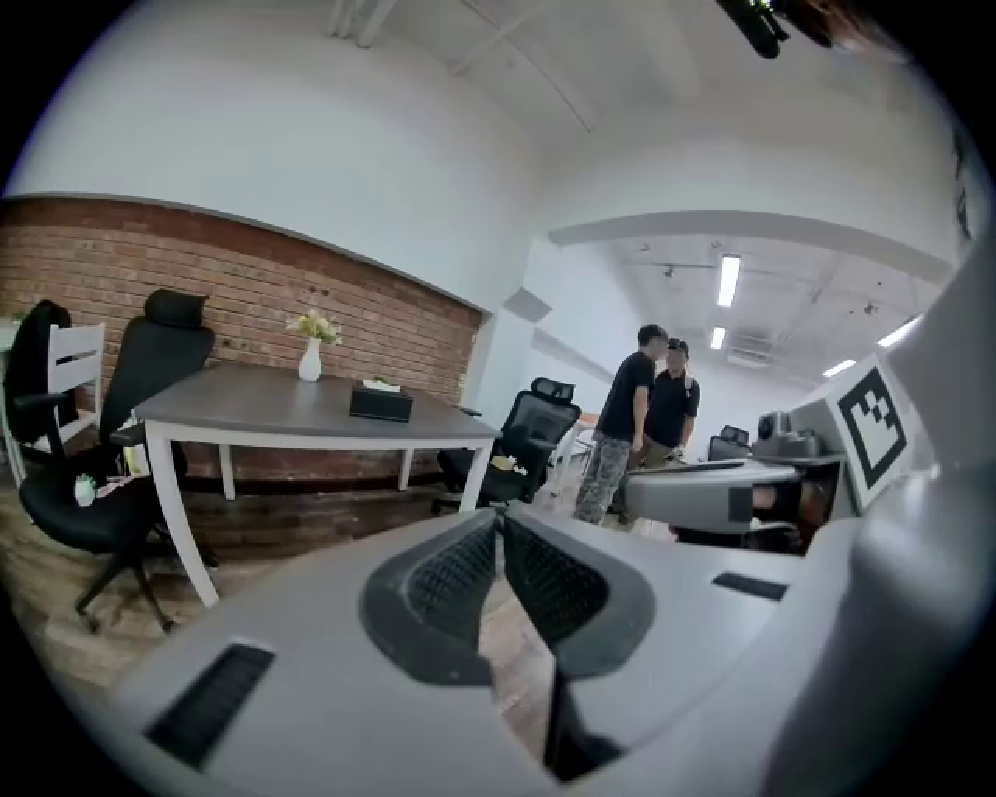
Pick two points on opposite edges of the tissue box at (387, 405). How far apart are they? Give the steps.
Real size ≈ 20.8 cm
Edges: (350, 400), (412, 409)
Size in the image = √((412 - 350)² + (409 - 400)²) = 63 px
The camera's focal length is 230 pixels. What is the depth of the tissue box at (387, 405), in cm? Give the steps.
Depth = focal length · real size / size in the image = 230 · 20.8 / 63 = 75.9 cm
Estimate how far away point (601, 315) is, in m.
2.841
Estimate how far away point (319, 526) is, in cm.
97.3
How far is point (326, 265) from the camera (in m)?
0.974
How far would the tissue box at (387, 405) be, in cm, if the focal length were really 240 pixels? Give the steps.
Depth = focal length · real size / size in the image = 240 · 20.8 / 63 = 79.2 cm
